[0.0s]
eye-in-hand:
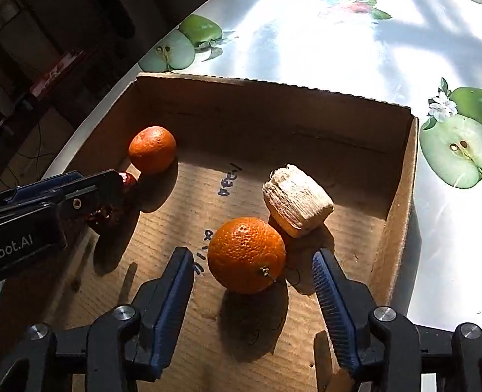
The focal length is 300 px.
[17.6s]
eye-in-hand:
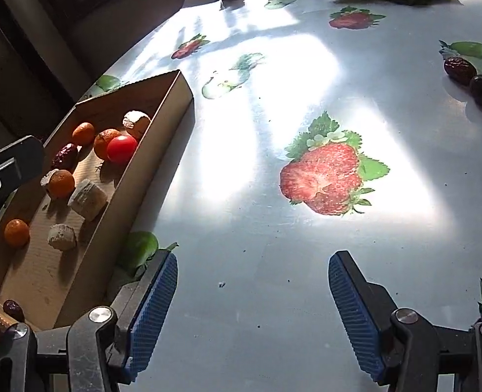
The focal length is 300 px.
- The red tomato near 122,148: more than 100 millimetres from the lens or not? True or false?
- true
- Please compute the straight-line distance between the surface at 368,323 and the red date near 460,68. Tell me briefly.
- 228 millimetres or so.
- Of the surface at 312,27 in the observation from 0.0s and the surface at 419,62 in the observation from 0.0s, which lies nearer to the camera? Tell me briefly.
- Pretty sure it's the surface at 419,62 in the observation from 0.0s.
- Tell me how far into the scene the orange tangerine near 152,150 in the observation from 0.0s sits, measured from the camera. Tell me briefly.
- 187 millimetres from the camera.
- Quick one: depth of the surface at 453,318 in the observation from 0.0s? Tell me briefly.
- Depth: 110 millimetres.
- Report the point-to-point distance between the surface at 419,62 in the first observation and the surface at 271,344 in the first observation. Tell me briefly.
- 218 millimetres or so.
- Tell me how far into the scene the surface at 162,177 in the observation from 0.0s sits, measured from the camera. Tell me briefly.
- Roughly 202 millimetres from the viewpoint.
